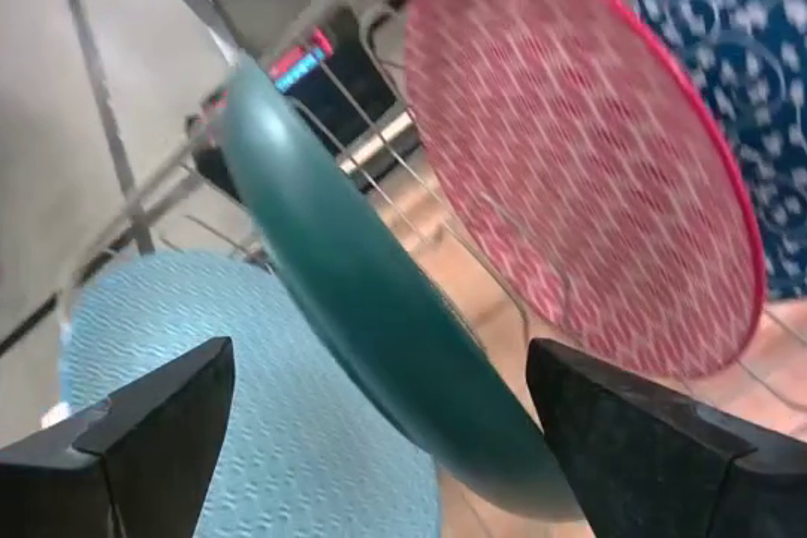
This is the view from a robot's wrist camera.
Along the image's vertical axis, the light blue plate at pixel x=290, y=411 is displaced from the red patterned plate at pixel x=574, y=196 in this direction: down.
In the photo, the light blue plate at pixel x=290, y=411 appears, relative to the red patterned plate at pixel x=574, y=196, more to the left.
